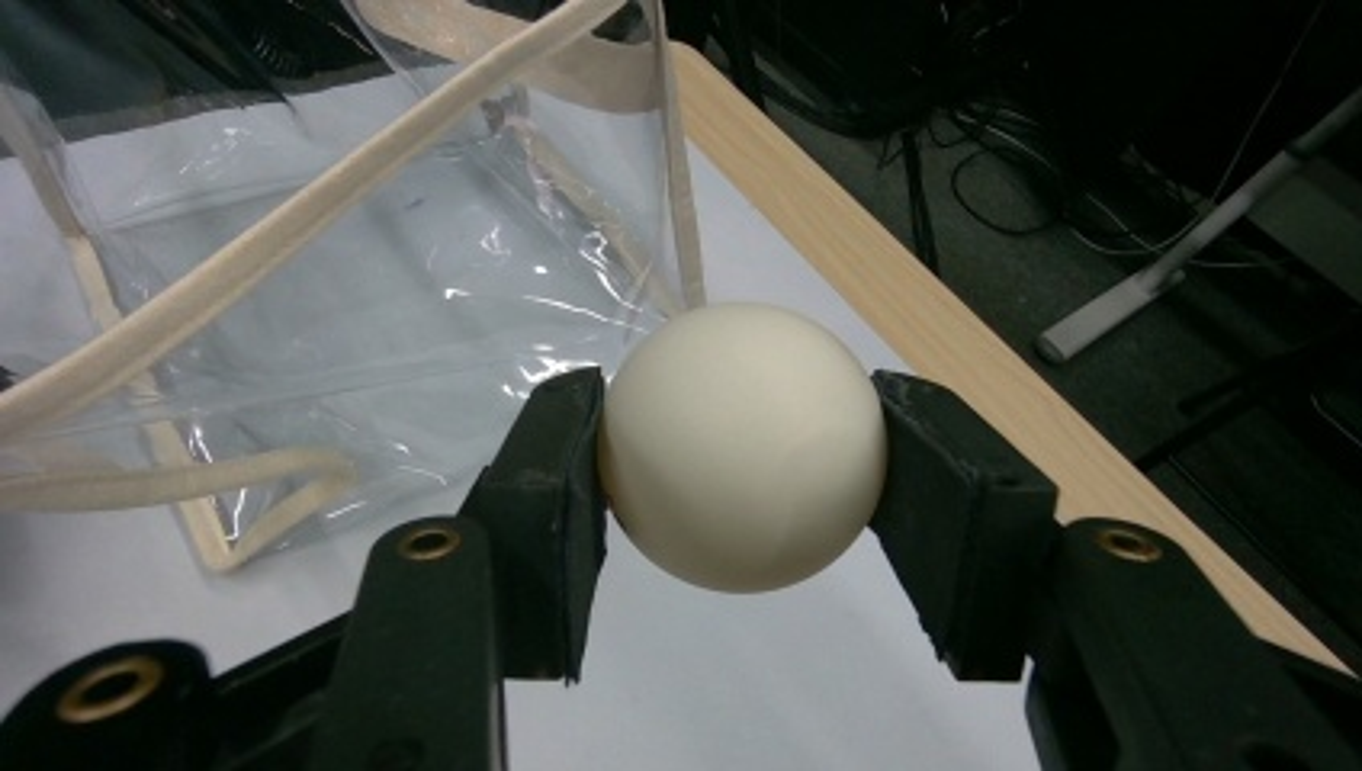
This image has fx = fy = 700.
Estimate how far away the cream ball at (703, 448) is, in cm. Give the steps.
True span ≈ 3.5 cm
Endpoints: (602, 448), (884, 448)
Apparent span = 884 - 602 = 282 px
Depth = focal length × true span / apparent span = 700 × 3.5 / 282 = 8.7 cm
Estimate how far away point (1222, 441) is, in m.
1.27
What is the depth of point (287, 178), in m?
0.39
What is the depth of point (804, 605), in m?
0.32
